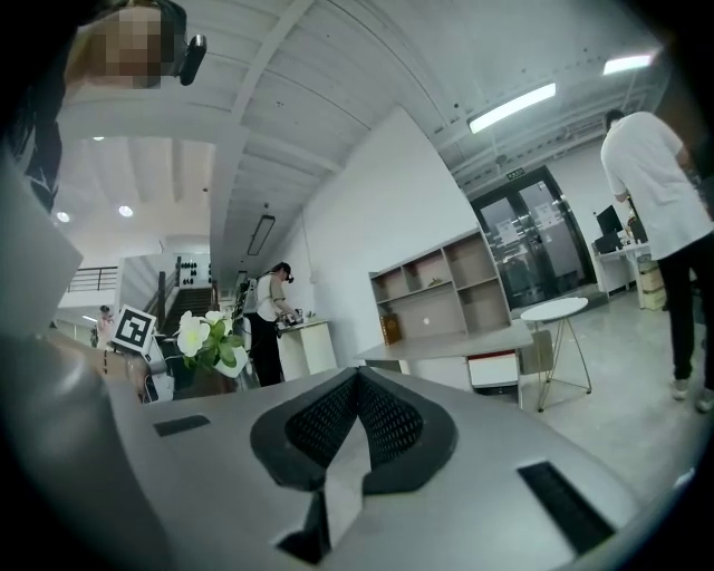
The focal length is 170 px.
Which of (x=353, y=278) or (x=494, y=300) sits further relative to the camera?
(x=353, y=278)

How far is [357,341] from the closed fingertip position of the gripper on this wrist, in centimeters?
171.8

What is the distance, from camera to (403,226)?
132.0cm

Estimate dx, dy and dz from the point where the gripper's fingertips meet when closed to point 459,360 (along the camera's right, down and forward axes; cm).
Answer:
(46.6, 29.6, 55.7)

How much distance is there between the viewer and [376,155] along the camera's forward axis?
1.478 m

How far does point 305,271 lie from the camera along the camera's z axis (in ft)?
8.201

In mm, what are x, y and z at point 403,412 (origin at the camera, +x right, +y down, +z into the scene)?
(21, 59, 66)

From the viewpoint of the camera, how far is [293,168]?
6.061 feet

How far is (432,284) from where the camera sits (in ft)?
3.523

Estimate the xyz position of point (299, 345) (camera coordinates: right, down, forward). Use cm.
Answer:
(-74.2, 77.5, 201.1)

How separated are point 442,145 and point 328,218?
69.40 inches

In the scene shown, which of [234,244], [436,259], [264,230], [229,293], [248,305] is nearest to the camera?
[436,259]

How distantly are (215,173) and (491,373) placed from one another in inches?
106.18

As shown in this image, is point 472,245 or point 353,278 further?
point 353,278

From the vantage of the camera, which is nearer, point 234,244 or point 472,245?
point 472,245

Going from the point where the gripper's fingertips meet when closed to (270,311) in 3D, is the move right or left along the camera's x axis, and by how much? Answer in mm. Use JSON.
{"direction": "left", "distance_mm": 868}

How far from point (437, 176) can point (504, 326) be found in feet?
3.669

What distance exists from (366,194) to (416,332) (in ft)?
4.550

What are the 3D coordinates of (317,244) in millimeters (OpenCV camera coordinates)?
(-557, -541, 2246)

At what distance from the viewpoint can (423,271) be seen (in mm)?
1208

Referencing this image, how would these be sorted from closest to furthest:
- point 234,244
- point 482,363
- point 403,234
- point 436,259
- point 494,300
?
point 482,363 → point 494,300 → point 436,259 → point 403,234 → point 234,244

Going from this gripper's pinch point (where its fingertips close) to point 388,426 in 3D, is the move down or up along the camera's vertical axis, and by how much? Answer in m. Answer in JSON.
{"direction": "down", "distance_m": 0.022}

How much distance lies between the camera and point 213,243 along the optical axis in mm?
2340

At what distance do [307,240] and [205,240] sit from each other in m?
3.757

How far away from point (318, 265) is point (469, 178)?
3.054m

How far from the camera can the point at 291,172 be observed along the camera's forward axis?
74.16 inches

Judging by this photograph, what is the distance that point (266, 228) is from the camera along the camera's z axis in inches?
89.81
